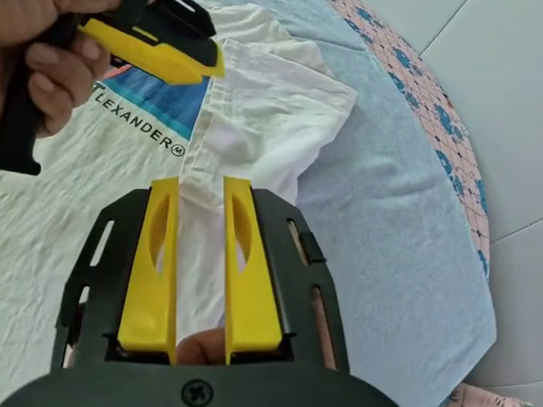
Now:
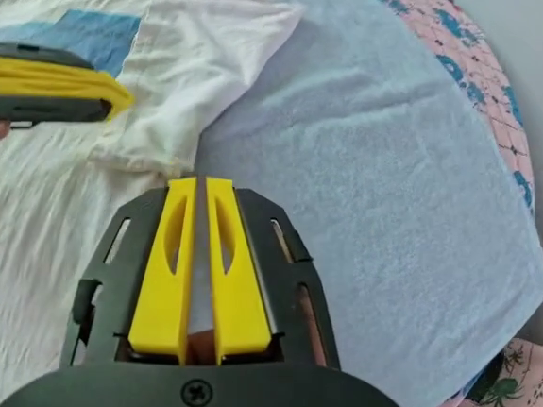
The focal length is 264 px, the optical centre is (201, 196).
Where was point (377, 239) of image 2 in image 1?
[398, 299]
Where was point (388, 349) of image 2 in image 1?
[401, 378]
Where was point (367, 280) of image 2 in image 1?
[392, 329]
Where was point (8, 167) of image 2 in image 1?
[61, 187]
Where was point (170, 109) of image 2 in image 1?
[263, 169]
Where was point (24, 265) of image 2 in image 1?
hidden
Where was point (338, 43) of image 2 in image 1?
[376, 132]
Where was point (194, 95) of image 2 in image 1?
[283, 161]
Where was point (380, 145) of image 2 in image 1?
[402, 227]
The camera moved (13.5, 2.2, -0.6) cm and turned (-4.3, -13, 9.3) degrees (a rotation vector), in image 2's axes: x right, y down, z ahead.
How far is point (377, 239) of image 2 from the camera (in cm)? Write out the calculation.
Same point in image 1: (398, 299)
Lens distortion: too large to triangulate
Estimated depth ≈ 18.4 cm
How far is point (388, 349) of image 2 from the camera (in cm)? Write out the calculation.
Same point in image 1: (401, 378)
Lens distortion: too large to triangulate
Estimated depth ≈ 15.3 cm
